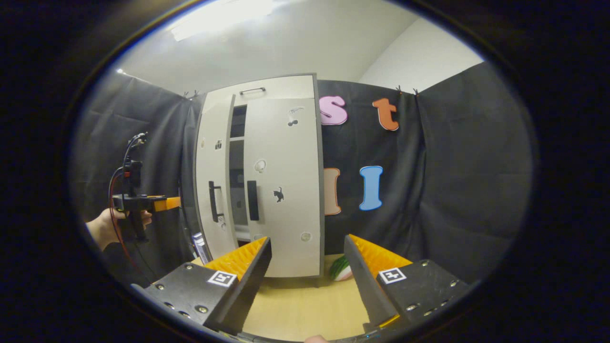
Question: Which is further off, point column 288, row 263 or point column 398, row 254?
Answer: point column 398, row 254

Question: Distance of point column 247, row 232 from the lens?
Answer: 665 mm

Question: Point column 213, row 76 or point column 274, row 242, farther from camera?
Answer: point column 213, row 76

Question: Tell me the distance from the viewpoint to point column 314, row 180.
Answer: 524 mm

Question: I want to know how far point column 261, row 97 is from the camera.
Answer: 583 mm

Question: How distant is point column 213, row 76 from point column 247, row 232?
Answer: 2591 mm

